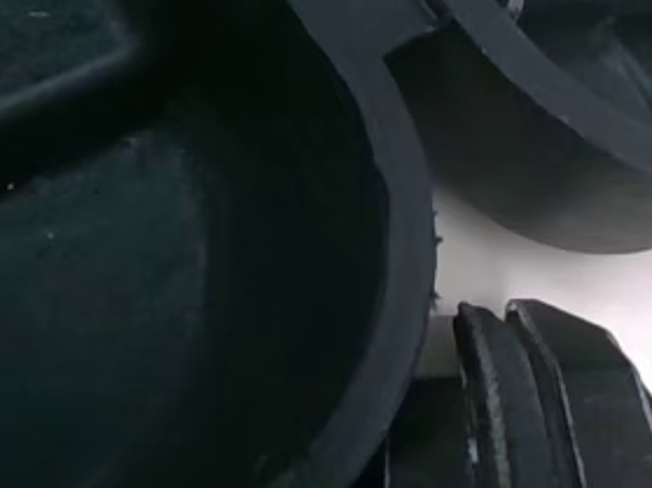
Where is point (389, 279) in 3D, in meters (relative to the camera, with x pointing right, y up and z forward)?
(0.005, -0.003, 0.067)

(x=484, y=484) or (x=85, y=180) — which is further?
(x=85, y=180)

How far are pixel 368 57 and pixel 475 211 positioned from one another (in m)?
0.033

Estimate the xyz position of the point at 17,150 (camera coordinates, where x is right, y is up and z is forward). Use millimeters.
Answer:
(-26, 8, 83)

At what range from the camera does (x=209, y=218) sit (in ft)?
0.295

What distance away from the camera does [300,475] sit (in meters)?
0.062

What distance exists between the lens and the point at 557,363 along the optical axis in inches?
2.88

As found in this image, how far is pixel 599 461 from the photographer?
6.4 centimetres

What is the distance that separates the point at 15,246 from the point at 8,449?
0.018 metres

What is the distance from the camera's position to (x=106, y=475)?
8.3 centimetres

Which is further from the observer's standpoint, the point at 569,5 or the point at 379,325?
the point at 569,5

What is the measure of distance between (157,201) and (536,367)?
0.040m

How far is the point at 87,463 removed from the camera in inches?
3.25

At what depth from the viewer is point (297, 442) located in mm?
65

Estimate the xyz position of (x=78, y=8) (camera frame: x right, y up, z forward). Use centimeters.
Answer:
(-2.1, 2.0, 8.1)

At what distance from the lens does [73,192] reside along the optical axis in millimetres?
88

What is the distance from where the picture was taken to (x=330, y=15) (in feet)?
0.248

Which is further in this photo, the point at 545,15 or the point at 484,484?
the point at 545,15

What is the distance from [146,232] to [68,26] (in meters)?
0.020

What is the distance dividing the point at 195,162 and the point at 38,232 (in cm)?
1.6
